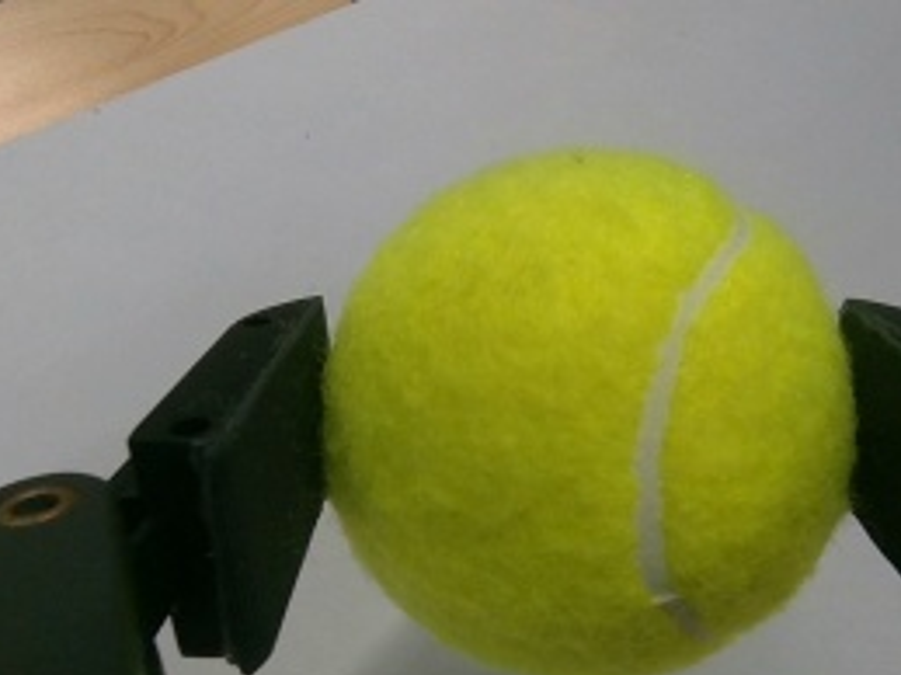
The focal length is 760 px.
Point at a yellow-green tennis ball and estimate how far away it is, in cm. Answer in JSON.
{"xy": [589, 408], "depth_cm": 8.1}
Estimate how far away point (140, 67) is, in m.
0.285
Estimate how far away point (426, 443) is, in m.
0.087
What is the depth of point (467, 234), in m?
0.088
